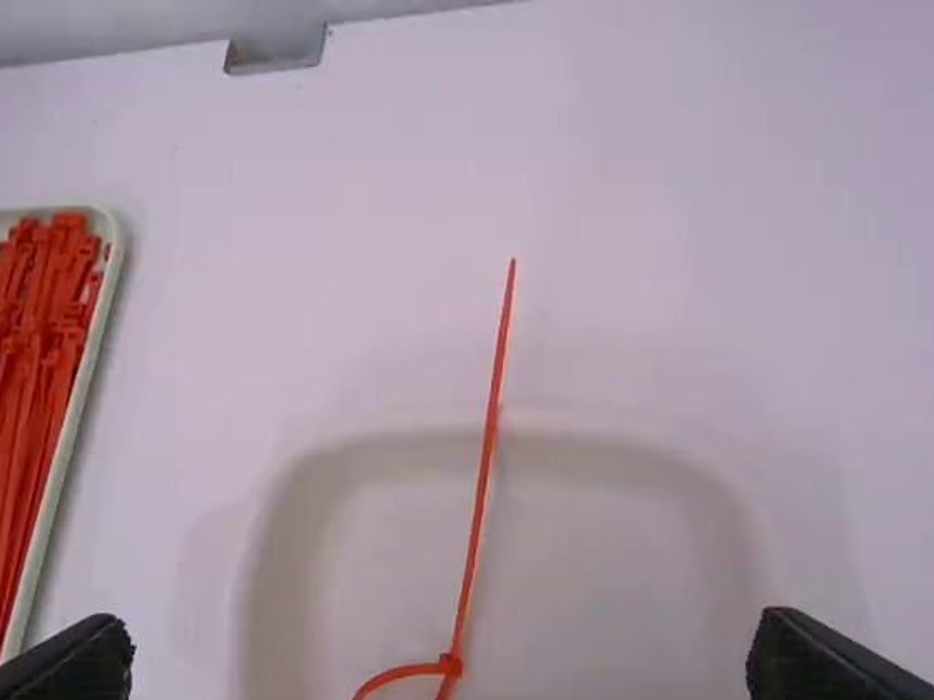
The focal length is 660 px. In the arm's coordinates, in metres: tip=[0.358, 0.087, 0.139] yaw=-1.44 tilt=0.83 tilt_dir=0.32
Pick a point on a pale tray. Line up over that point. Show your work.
Pale tray: at (69, 420)
Going straight down, the gripper lands at: (539, 652)
Offset right in the image ≈ -0.222 m
Offset up in the image ≈ 0.108 m
Image right, in the arm's axes = (cos(yaw), sin(yaw)) = (cos(-1.44), sin(-1.44)) = (0.130, -0.991)
Image up, in the arm's axes = (-sin(yaw), cos(yaw)) = (0.991, 0.130)
Move = offset right × image right + offset up × image up = -0.222 × (0.130, -0.991) + 0.108 × (0.991, 0.130) = (0.078, 0.234) m
Goal = tip + move = (0.358, 0.087) + (0.078, 0.234) = (0.436, 0.321) m
Distance to move = √(0.078² + 0.234²) = 0.247 m
Already lined up (within 0.02 m)? 0.247 ≥ 0.02, so no
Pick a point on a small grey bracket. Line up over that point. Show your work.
Small grey bracket: at (274, 50)
Going straight down, the gripper lands at: (539, 652)
Offset right in the image ≈ -0.141 m
Offset up in the image ≈ 0.348 m
Image right, in the arm's axes = (cos(yaw), sin(yaw)) = (cos(-1.44), sin(-1.44)) = (0.130, -0.991)
Image up, in the arm's axes = (-sin(yaw), cos(yaw)) = (0.991, 0.130)
Move = offset right × image right + offset up × image up = -0.141 × (0.130, -0.991) + 0.348 × (0.991, 0.130) = (0.327, 0.185) m
Goal = tip + move = (0.358, 0.087) + (0.327, 0.185) = (0.685, 0.272) m
Distance to move = √(0.327² + 0.185²) = 0.376 m
Already lined up (within 0.02 m)? 0.376 ≥ 0.02, so no
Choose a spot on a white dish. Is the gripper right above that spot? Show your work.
White dish: at (89, 341)
Going straight down, the gripper lands at: (539, 652)
Offset right in the image ≈ -0.217 m
Offset up in the image ≈ 0.150 m
Image right, in the arm's axes = (cos(yaw), sin(yaw)) = (cos(-1.44), sin(-1.44)) = (0.130, -0.991)
Image up, in the arm's axes = (-sin(yaw), cos(yaw)) = (0.991, 0.130)
Move = offset right × image right + offset up × image up = -0.217 × (0.130, -0.991) + 0.150 × (0.991, 0.130) = (0.120, 0.235) m
Goal = tip + move = (0.358, 0.087) + (0.120, 0.235) = (0.478, 0.322) m
Distance to move = √(0.120² + 0.235²) = 0.264 m
Lined up (within 0.02 m)? 0.264 ≥ 0.02, so no
